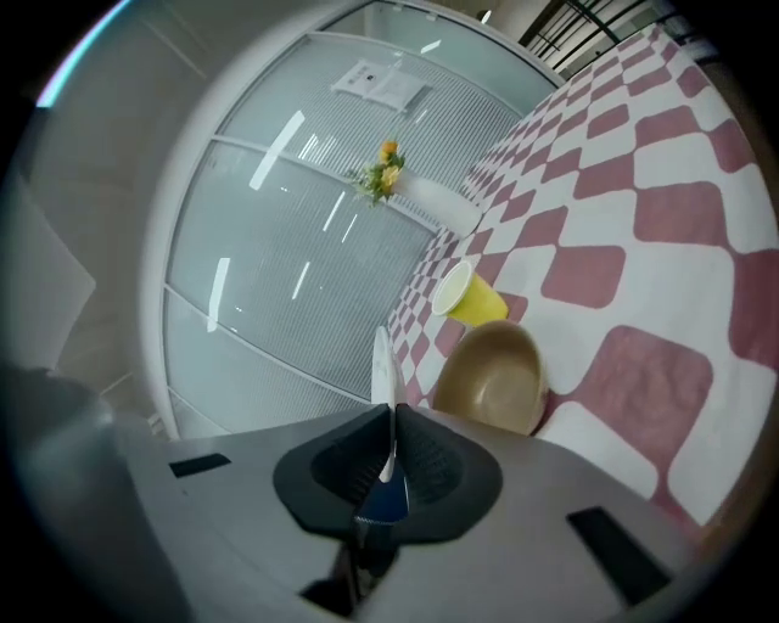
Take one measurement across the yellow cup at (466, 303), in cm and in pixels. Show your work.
Real span ≈ 6.3 cm
Endpoints: (451, 317), (488, 284)
Span in the image = √((488 − 451)² + (317 − 284)²) = 50 px
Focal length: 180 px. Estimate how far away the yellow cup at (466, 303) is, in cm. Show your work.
Distance from the camera = focal length × real span / span in the image = 180 × 6.3 / 50 = 22.7 cm
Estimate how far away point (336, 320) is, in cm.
105.1
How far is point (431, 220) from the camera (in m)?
0.936
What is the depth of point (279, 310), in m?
1.016
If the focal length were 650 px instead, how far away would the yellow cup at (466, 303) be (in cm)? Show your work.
Distance from the camera = focal length × real span / span in the image = 650 × 6.3 / 50 = 81.9 cm
